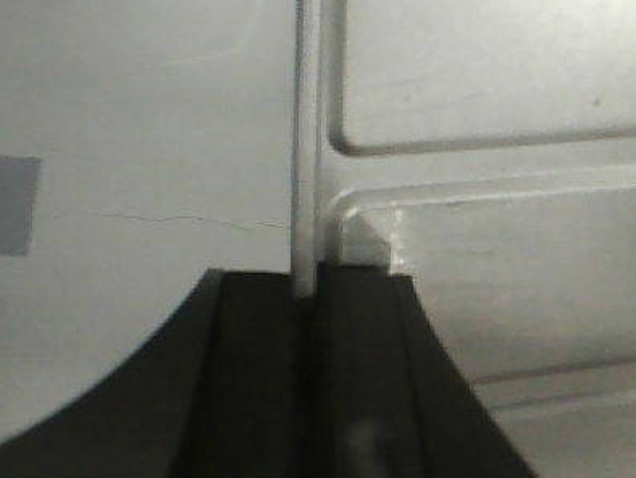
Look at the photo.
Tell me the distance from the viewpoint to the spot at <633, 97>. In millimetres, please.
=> The depth of the spot at <633, 97> is 155 mm.
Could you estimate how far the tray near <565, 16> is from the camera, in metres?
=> The camera is separated from the tray near <565, 16> by 0.148 m.
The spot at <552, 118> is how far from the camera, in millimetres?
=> The spot at <552, 118> is at a depth of 152 mm.
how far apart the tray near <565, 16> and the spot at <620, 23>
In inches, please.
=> The tray near <565, 16> and the spot at <620, 23> sit about 0.4 in from each other.
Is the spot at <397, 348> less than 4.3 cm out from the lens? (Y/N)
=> N.
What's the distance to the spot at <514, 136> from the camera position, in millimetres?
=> The distance between the lens and the spot at <514, 136> is 150 mm.
